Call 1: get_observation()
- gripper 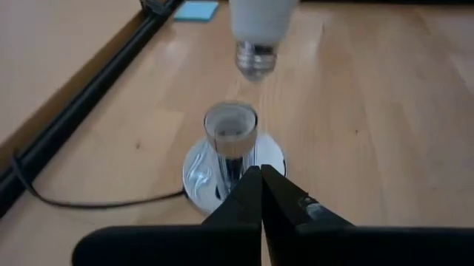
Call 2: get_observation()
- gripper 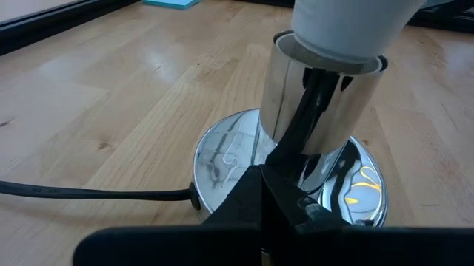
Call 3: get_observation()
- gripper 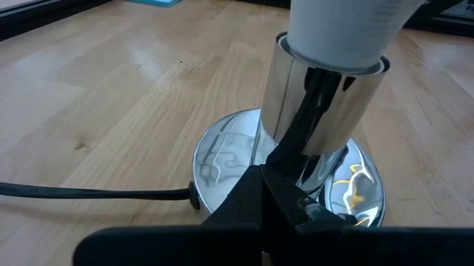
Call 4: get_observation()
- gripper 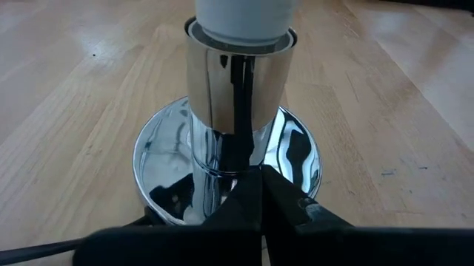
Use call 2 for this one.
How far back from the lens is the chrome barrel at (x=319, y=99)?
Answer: Approx. 8.4 cm
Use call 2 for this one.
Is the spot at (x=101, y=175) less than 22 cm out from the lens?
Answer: Yes
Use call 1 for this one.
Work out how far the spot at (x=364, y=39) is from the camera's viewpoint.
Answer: Approx. 38.4 cm
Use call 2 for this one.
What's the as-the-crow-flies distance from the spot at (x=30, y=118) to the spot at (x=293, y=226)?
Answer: Approx. 18.7 cm
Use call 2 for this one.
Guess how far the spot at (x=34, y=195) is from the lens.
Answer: Approx. 11.4 cm
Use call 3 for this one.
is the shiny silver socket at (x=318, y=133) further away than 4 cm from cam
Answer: Yes
